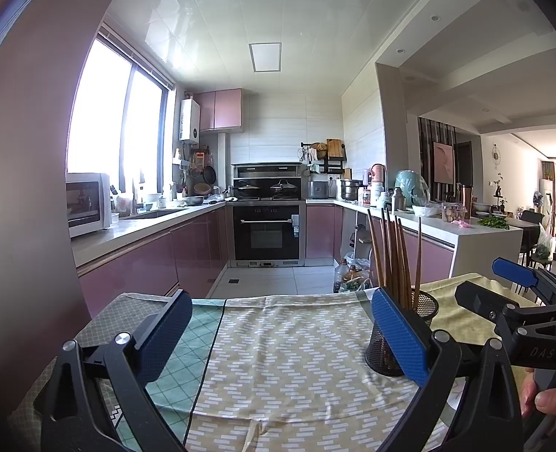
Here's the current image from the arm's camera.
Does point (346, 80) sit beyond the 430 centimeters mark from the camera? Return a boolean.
false
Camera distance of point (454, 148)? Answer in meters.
3.129 meters
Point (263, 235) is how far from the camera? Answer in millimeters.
2644 millimeters
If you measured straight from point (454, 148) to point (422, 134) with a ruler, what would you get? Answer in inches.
35.6 inches
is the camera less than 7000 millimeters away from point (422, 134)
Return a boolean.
true
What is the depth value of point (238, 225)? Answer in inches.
102.2 inches
